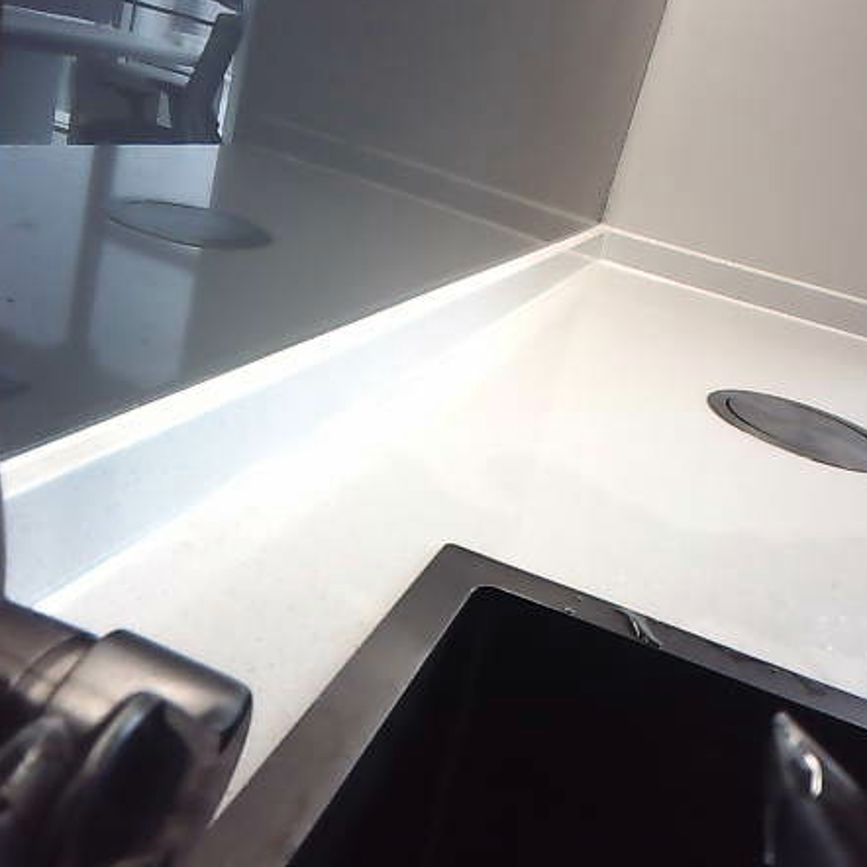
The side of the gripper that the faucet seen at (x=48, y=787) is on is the left.
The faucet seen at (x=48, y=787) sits 8.5 centimeters from the camera.
